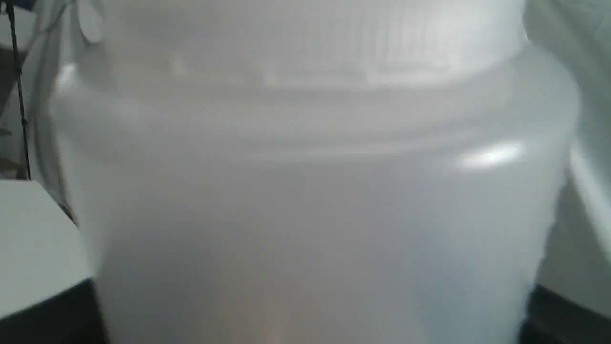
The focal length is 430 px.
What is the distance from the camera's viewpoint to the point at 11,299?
58.1 centimetres

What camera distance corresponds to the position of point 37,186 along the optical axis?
3.068 ft

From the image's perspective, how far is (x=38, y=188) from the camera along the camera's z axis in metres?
0.924

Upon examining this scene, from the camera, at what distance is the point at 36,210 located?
0.836 m

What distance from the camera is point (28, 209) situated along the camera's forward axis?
82.5 centimetres

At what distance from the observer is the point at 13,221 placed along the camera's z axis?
761 mm
